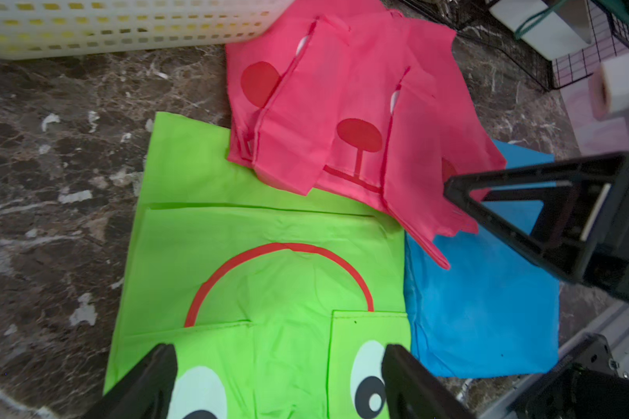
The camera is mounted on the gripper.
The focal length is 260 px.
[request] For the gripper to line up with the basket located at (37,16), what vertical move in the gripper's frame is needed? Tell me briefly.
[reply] Roughly 11.1 cm up.
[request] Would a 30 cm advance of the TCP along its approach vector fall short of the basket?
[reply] No
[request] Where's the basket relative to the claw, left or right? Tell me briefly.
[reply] The basket? left.
